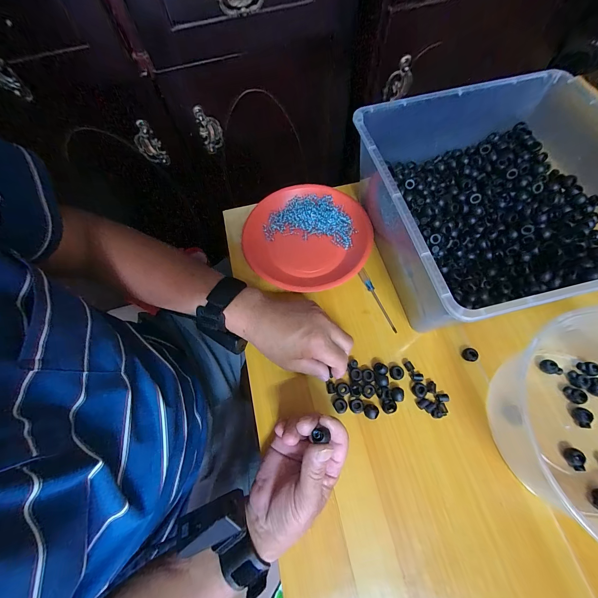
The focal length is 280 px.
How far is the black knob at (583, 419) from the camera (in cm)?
33.0
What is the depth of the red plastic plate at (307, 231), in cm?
44.1
